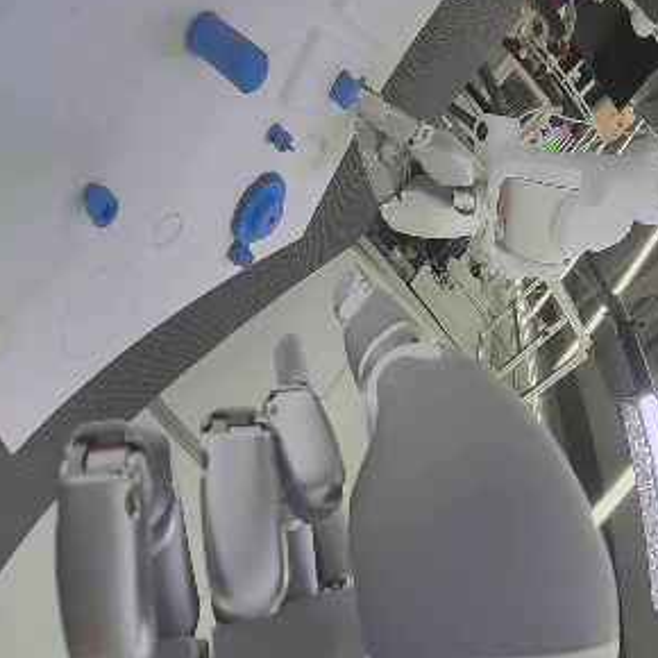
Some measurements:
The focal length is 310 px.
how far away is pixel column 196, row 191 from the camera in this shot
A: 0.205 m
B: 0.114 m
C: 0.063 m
A
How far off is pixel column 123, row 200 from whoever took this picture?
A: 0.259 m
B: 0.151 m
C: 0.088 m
B
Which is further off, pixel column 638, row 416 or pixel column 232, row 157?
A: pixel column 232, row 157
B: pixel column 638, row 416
B
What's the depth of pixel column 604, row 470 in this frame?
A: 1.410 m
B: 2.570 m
A
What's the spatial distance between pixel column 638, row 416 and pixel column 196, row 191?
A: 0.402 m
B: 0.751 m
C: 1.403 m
B
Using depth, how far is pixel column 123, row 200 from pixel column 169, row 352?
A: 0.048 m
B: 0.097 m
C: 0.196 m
C
